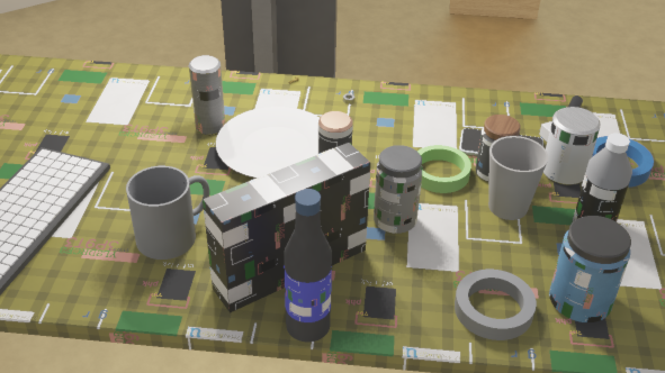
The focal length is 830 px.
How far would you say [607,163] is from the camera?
1191mm

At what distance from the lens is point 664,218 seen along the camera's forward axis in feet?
4.29

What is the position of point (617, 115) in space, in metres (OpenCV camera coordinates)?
(0.521, -0.131, 1.520)

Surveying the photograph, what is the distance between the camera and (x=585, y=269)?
3.532ft

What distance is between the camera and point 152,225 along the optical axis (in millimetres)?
1177

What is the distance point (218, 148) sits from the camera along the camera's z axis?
139.7cm

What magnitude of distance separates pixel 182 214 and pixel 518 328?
49.1 cm

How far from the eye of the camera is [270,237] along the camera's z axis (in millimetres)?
1103

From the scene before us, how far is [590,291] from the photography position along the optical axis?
1.10m

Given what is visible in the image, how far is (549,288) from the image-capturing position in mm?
1191

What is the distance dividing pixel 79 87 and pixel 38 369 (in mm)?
980

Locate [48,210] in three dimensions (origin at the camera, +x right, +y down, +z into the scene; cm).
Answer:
(-43.3, 3.7, 127.3)

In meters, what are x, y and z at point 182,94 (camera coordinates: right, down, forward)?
(-0.278, -0.171, 1.546)

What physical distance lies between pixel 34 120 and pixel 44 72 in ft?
0.52

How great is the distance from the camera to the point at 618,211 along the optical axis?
48.88 inches

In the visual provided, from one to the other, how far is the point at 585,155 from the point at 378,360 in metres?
0.49
